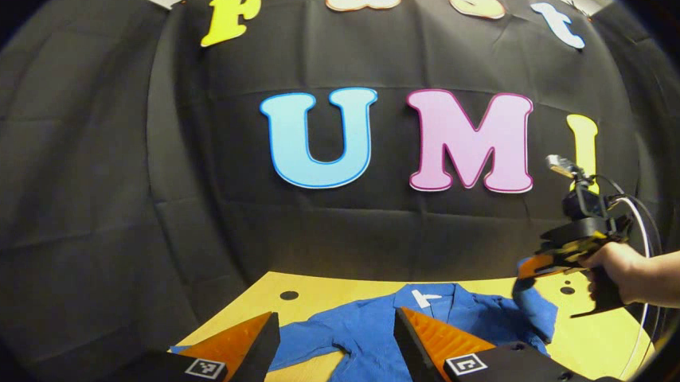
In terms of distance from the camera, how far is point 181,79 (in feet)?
2.352

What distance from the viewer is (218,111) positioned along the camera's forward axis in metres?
0.732

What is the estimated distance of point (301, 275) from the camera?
2.545 ft

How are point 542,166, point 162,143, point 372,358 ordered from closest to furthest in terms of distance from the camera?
point 372,358 < point 542,166 < point 162,143

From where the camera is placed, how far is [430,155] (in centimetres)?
61.5

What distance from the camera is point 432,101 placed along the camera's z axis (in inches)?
22.77

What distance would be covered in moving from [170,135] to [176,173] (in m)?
0.152

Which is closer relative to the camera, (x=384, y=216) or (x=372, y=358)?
(x=372, y=358)

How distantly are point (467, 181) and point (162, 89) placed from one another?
40.95 inches

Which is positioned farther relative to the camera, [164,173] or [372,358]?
[164,173]

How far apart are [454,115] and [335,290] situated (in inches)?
24.32

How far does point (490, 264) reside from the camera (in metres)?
0.639

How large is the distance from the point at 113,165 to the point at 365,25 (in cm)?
87.7

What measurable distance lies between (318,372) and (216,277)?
61.2 cm

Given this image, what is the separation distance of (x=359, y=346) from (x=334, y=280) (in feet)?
1.099

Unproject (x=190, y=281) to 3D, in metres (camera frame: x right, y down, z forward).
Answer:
(-0.515, 0.348, 0.715)

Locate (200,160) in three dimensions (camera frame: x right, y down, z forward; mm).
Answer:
(-481, -127, 780)

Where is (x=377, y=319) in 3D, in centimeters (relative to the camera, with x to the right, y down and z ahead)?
(8.8, 32.5, 49.8)

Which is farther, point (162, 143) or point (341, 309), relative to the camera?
point (162, 143)

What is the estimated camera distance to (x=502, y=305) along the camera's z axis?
46.4 centimetres

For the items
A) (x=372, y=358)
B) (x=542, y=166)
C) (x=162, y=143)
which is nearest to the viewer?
(x=372, y=358)

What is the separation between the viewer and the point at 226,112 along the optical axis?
0.726m

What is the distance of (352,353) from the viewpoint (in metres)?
0.378
